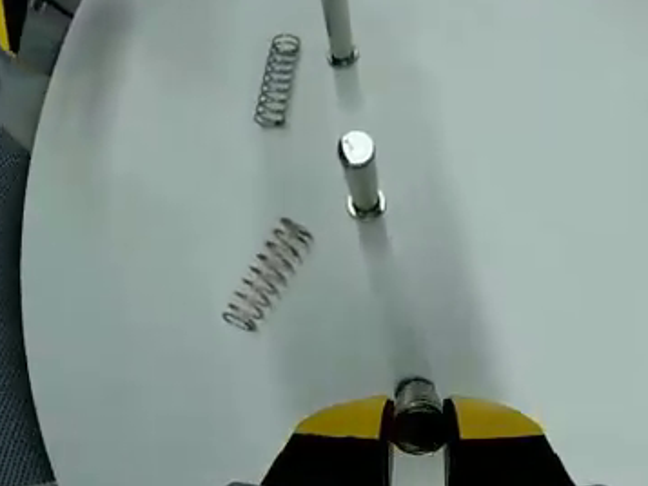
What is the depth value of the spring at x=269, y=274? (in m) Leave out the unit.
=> 0.167
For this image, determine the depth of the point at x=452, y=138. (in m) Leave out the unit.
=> 0.167
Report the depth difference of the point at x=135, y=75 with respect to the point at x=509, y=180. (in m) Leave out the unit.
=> 0.054
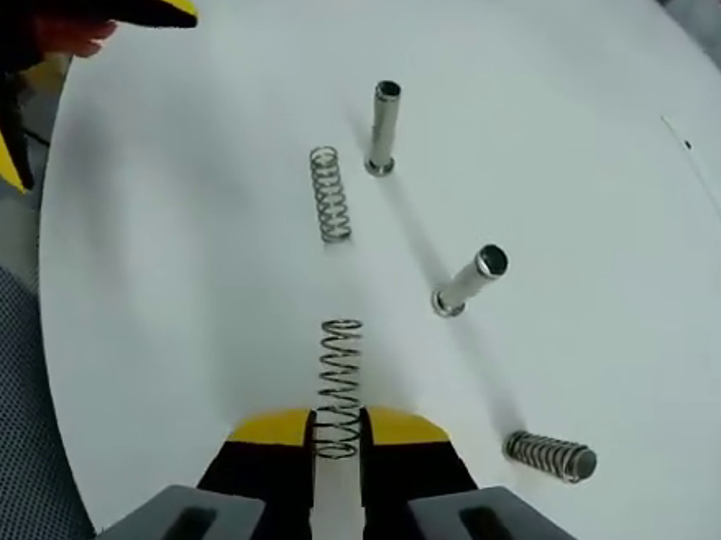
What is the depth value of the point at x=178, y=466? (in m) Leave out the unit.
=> 0.134
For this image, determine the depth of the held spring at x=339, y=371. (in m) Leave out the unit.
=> 0.155
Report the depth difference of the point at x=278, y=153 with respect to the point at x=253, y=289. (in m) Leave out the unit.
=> 0.028
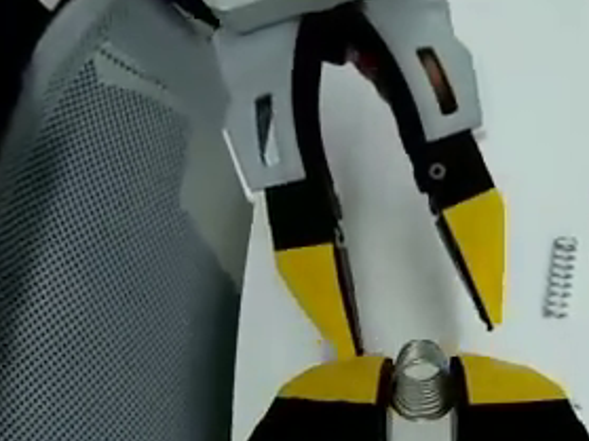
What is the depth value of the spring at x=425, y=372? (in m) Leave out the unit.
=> 0.118
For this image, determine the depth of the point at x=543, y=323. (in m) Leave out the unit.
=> 0.235
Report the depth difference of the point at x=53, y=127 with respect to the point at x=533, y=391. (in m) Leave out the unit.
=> 0.148
